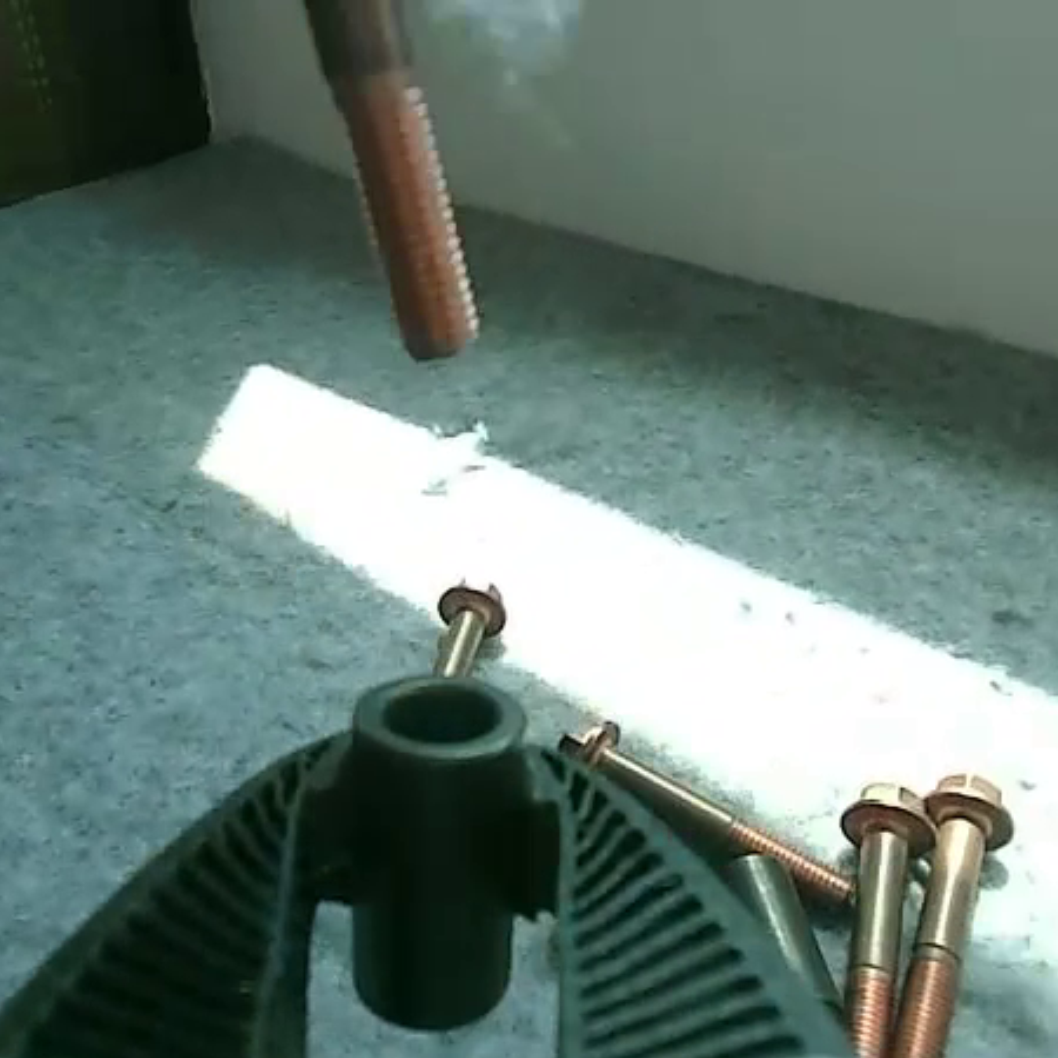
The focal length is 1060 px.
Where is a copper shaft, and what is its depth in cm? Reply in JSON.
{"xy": [824, 882], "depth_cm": 23.4}
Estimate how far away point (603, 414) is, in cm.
41.4
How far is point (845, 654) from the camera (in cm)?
30.0
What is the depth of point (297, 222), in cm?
59.9
